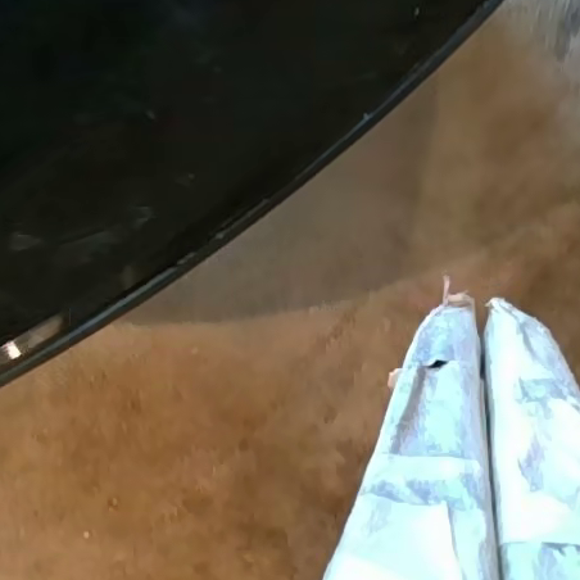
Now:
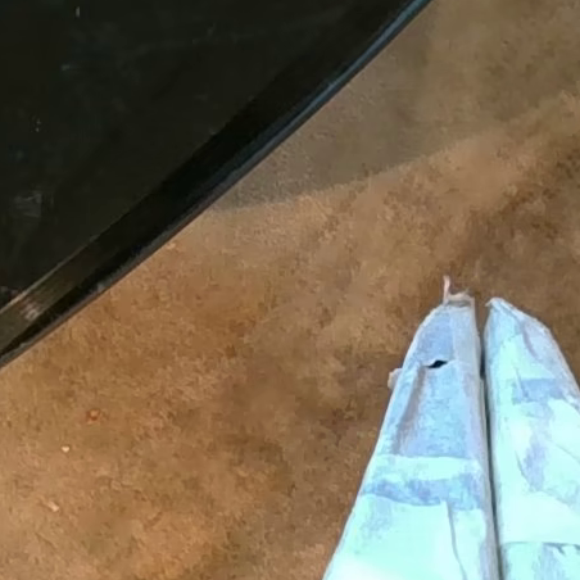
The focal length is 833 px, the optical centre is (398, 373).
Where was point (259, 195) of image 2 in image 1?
[274, 307]
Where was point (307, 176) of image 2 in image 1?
[316, 291]
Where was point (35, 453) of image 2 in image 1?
[57, 539]
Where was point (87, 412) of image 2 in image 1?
[109, 500]
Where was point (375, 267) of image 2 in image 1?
[374, 370]
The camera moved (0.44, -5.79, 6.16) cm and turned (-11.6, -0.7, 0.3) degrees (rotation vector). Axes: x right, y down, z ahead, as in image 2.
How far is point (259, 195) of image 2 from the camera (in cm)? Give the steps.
In image 1: (274, 307)
Lens distortion: small
With the camera's turn undone = (274, 307) rotated by (11.6, 0.7, -0.3) degrees = (279, 133)
Parallax in y = 133 - 195 = -62 px
Pixels from centre = 133 - 373 = -240 px
Depth = (focal length * move down - pixels from centre * move ahead) / parallax = (833 * (-5.79) - (-240) * 6.16) / (-62) = (-4823.07 - (-1478.4)) / (-62) = -3344.67 / (-62) = 53.9 cm
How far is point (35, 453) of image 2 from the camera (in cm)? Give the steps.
In image 1: (57, 539)
Lens distortion: small
With the camera's turn undone = (57, 539) rotated by (11.6, 0.7, -0.3) degrees = (76, 370)
Parallax in y = 370 - 453 = -83 px
Pixels from centre = 370 - 373 = -3 px
Depth = (focal length * move down - pixels from centre * move ahead) / parallax = (833 * (-5.79) - (-3) * 6.16) / (-83) = (-4823.07 - (-18.48)) / (-83) = -4804.59 / (-83) = 57.9 cm
